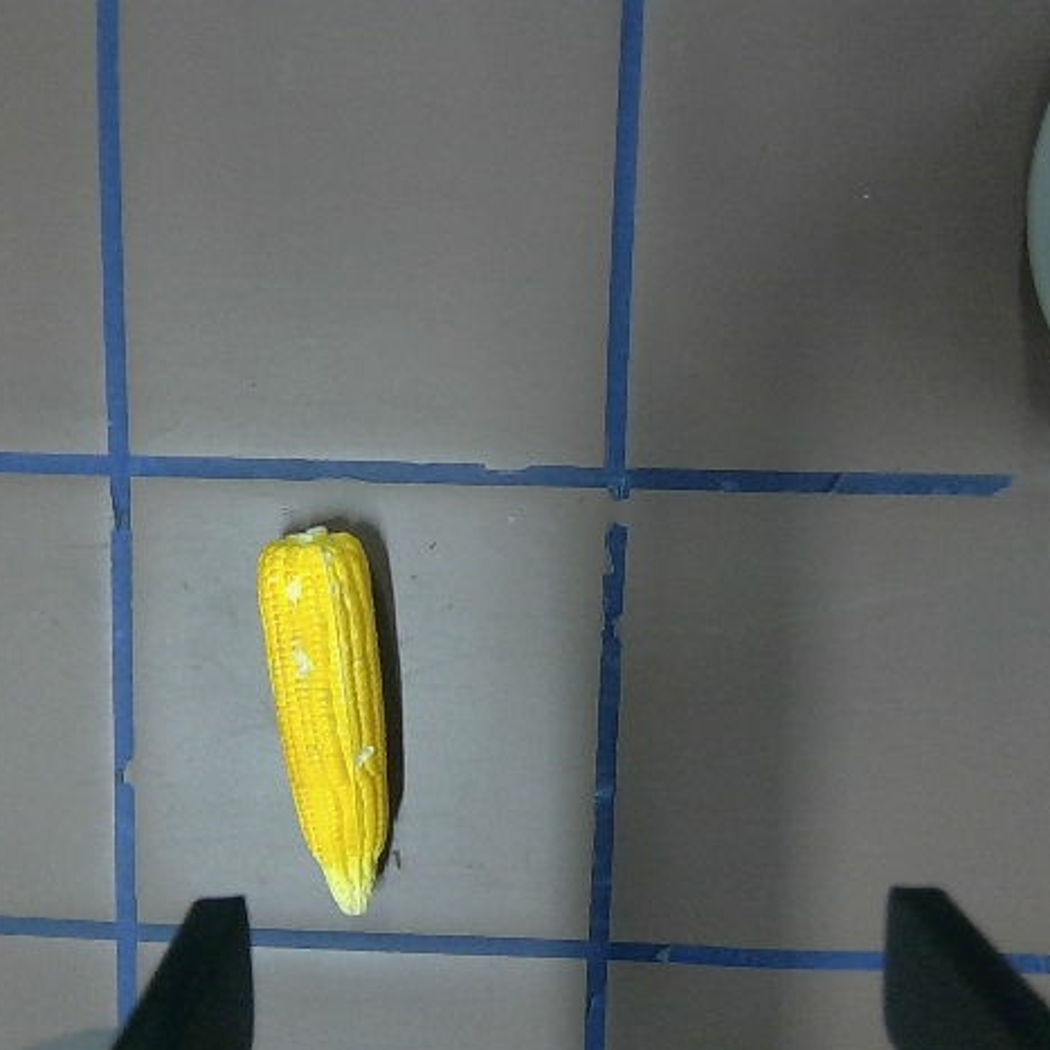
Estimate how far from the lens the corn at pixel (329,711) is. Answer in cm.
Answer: Roughly 45.0 centimeters.
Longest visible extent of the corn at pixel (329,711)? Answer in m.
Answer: Roughly 0.179 meters.
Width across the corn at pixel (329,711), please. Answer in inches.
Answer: Roughly 1.8 inches.
